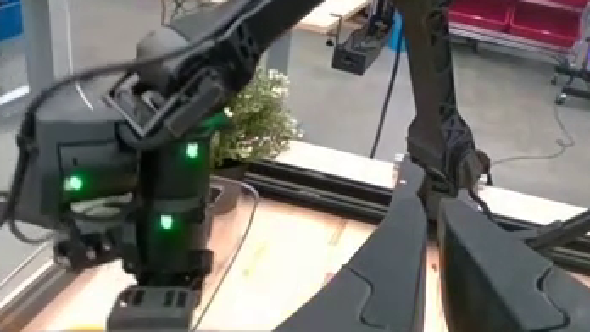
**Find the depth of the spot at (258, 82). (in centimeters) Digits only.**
68.5

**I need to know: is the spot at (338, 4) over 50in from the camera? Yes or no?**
Yes.

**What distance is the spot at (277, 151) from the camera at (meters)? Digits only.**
0.697

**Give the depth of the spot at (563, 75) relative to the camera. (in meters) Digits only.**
3.967

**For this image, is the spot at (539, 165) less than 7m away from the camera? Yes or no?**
Yes.

